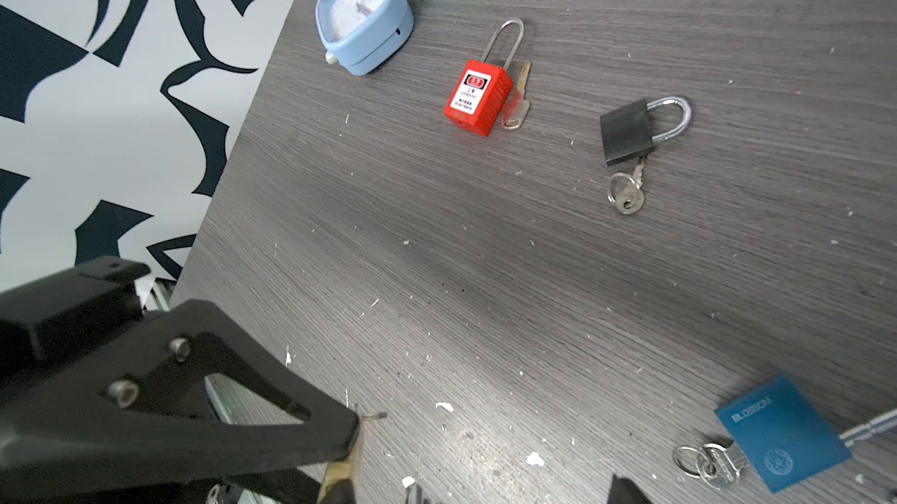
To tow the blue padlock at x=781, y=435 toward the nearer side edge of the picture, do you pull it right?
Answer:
yes
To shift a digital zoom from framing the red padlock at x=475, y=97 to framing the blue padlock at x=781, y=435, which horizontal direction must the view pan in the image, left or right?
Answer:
right
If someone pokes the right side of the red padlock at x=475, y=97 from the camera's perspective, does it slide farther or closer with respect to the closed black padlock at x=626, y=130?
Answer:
farther
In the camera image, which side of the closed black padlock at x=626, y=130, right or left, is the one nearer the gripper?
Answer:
left
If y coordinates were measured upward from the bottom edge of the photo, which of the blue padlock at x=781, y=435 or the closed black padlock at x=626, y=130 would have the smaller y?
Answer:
the blue padlock
